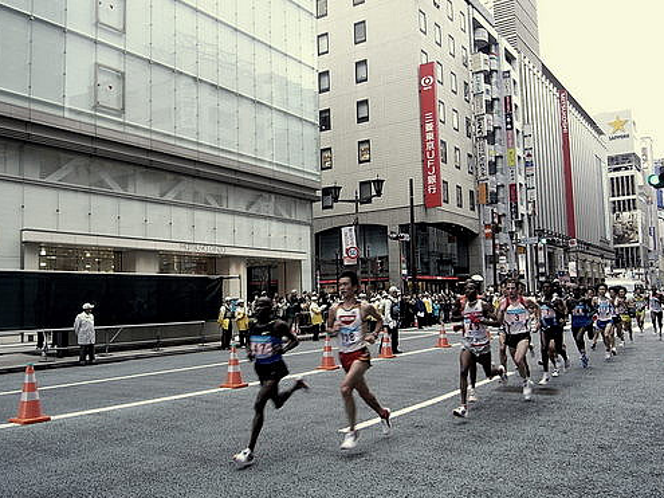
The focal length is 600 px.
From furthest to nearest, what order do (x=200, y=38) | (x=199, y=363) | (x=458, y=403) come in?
1. (x=200, y=38)
2. (x=199, y=363)
3. (x=458, y=403)

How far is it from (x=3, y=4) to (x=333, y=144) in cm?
3303

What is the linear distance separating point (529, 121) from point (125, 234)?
63399 mm

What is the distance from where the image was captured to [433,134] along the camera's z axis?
155ft

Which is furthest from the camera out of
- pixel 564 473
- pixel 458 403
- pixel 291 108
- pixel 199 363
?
pixel 291 108

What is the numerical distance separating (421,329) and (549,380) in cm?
1898

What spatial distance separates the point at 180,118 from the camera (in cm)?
2840

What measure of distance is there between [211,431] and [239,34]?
28.5m

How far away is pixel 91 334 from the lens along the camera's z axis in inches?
697

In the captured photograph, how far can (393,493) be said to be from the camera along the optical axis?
16.8 feet

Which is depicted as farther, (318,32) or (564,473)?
(318,32)

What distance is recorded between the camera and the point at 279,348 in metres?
6.77

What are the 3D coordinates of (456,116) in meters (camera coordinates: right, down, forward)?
(11.10, -11.81, 53.12)

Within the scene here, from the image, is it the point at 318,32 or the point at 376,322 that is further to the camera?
the point at 318,32

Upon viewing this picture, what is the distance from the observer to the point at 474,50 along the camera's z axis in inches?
2296

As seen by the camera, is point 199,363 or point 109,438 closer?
point 109,438

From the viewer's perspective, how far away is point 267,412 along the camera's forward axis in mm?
8853

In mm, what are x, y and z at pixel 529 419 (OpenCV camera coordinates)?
(2682, 2317, 8053)

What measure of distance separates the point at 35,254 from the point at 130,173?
5.62 metres

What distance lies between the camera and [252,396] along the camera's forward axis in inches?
405

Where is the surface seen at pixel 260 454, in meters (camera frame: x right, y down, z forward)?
(-0.78, 2.26, 6.52)

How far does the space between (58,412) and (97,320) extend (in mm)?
10909

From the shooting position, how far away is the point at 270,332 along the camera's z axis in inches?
268
